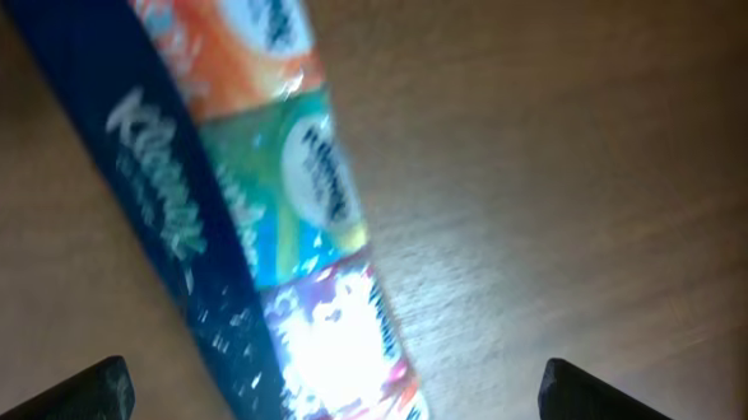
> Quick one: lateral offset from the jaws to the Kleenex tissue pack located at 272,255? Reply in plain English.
Measured left/right from the fingertips, the Kleenex tissue pack located at 272,255 sits 1.9 centimeters left.
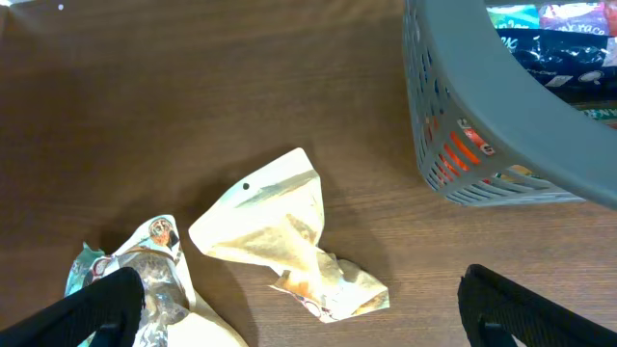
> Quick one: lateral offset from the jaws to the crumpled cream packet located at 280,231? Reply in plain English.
Measured left/right from the fingertips, the crumpled cream packet located at 280,231 sits 3.1 centimeters left.
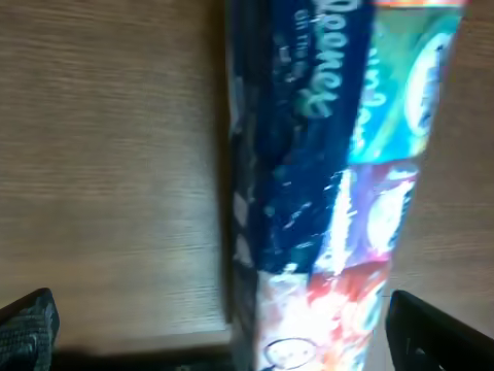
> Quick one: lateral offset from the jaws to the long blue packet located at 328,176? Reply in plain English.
Measured left/right from the fingertips, the long blue packet located at 328,176 sits 4.0 centimeters right.
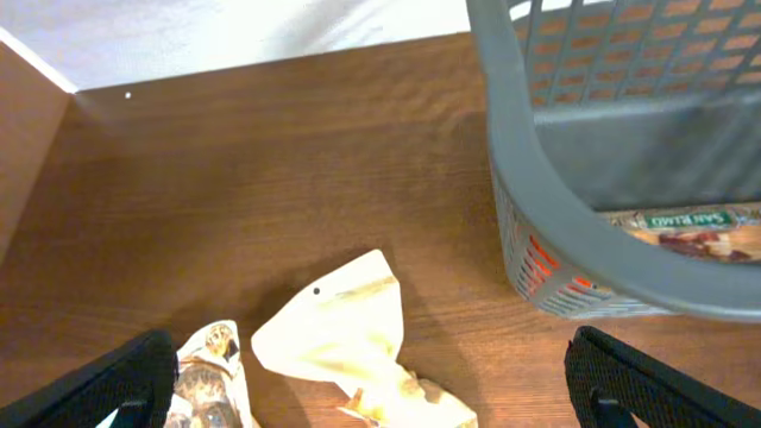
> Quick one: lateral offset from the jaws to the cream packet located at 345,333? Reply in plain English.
Measured left/right from the fingertips, the cream packet located at 345,333 sits 3.5 centimeters left.
